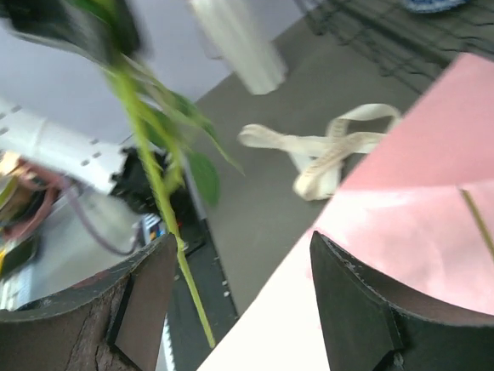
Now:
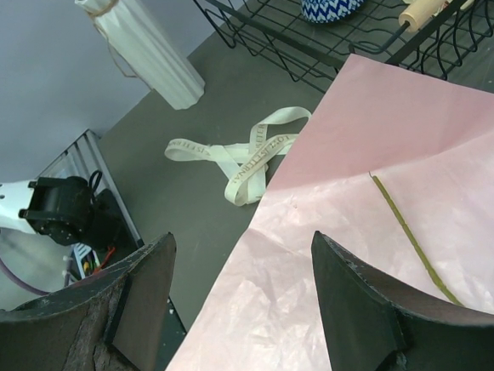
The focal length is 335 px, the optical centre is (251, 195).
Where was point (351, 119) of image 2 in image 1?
[448, 125]
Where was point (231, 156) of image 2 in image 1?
[305, 148]
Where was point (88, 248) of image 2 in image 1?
[156, 220]
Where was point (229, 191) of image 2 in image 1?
[298, 184]
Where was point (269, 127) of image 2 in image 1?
[349, 122]
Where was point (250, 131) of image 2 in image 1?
[327, 124]
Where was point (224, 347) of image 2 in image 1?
[274, 339]
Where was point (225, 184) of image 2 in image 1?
[295, 176]
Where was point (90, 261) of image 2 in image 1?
[156, 232]
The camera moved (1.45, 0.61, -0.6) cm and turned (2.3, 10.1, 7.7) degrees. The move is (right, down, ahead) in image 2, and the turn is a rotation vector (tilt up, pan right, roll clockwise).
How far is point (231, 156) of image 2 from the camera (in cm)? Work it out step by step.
In image 1: (305, 148)
Lens distortion: small
With the camera's turn undone = (305, 148) rotated by (-2.3, -10.1, -7.7) degrees = (240, 159)
Disparity in x = 240 - 231 = 9 px, too small to triangulate
Depth by eye: about 53.8 cm
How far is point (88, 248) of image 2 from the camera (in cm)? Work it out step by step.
In image 1: (156, 220)
Lens distortion: small
With the camera's turn undone = (156, 220) rotated by (-2.3, -10.1, -7.7) degrees = (93, 253)
Disparity in x = 93 - 88 = 5 px, too small to triangulate
Depth by eye: about 59.2 cm
